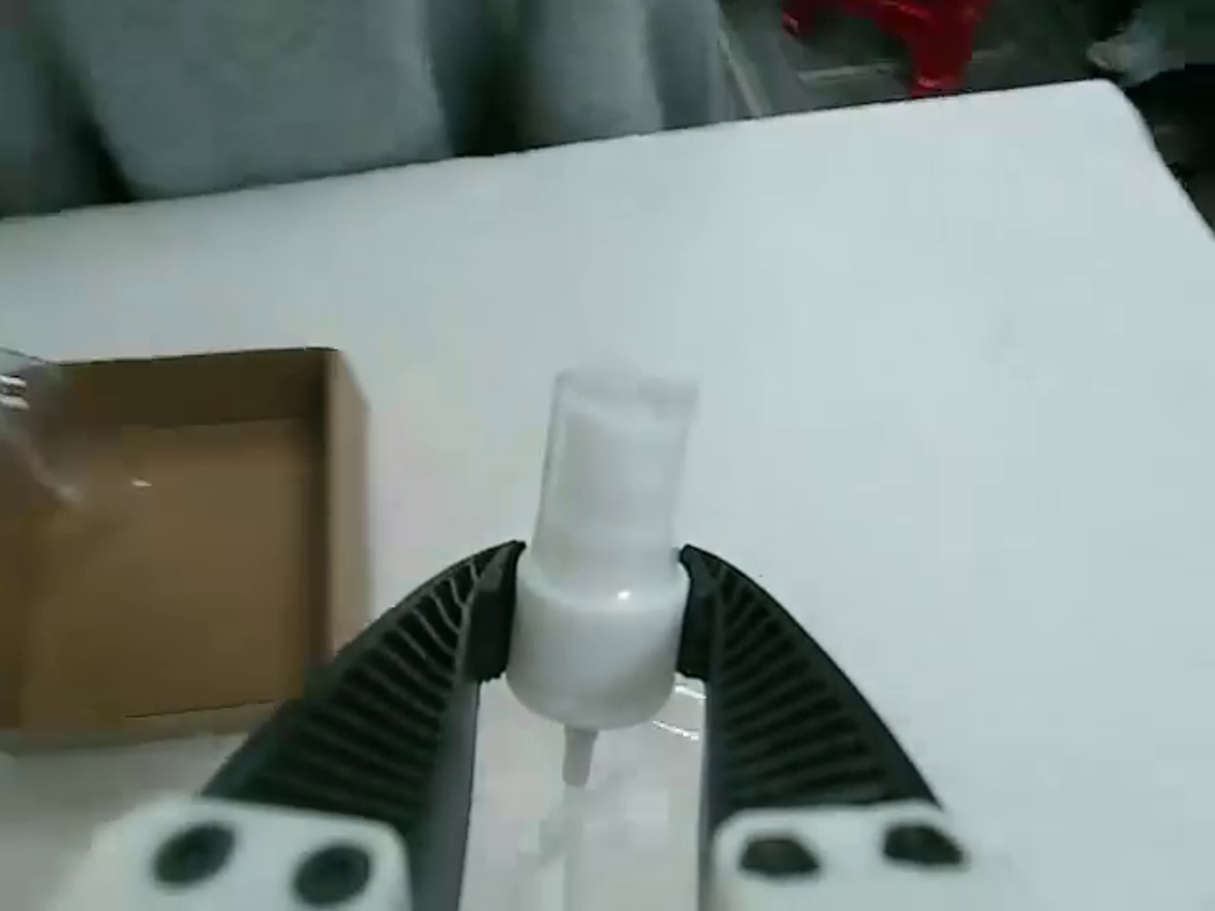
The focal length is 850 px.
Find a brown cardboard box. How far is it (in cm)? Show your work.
Pixel: (171, 608)
Endpoints: (179, 357), (185, 731)
Size in pixels = sqrt((185 - 179)^2 + (731 - 357)^2) = 374 px
True size ≈ 16.6 cm
Distance = focal length * true size / size in pixels = 850 * 16.6 / 374 = 37.7 cm
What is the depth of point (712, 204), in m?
0.511
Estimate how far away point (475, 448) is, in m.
0.425
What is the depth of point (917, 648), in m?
0.394
